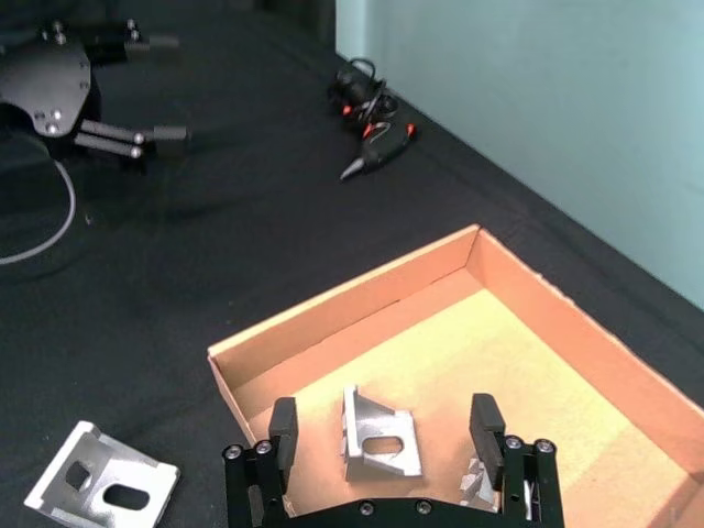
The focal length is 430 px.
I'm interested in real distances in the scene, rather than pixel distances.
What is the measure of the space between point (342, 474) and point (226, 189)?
0.252m

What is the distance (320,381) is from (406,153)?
0.884ft

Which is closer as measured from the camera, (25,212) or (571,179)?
(25,212)

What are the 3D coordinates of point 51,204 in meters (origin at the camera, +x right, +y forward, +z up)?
(-0.237, 0.339, 0.048)

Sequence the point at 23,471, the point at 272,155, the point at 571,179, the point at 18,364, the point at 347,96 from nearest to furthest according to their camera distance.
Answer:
the point at 23,471 < the point at 18,364 < the point at 272,155 < the point at 347,96 < the point at 571,179

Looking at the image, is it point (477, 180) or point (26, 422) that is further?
point (477, 180)

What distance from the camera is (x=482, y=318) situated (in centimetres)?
30.3

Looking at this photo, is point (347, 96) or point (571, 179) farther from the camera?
point (571, 179)

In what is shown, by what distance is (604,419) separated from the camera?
26.0 centimetres

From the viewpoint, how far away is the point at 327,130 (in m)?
0.459

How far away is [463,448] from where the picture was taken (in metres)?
0.239

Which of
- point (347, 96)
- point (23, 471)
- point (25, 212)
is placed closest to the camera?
point (23, 471)

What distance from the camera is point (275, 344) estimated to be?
24.9 cm

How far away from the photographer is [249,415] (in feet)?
0.789

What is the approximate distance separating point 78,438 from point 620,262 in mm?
389

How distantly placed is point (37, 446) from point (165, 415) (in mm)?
61

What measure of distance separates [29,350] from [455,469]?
0.255 m

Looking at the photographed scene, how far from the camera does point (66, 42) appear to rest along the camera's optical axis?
0.256m

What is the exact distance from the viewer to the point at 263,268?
1.041ft

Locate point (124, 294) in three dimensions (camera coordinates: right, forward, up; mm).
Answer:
(-152, 289, -20)

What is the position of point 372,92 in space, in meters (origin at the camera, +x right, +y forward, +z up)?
(0.022, 0.444, 0.177)

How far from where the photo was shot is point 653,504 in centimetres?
22.9

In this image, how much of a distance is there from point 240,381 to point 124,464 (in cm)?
6.8
